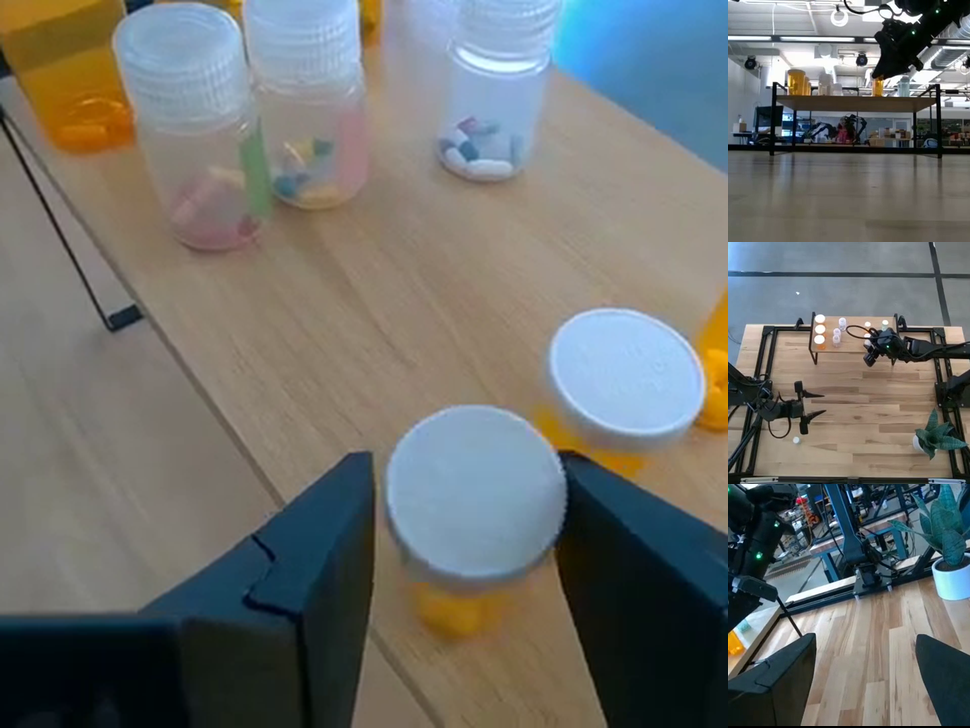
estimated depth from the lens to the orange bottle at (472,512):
9 centimeters.
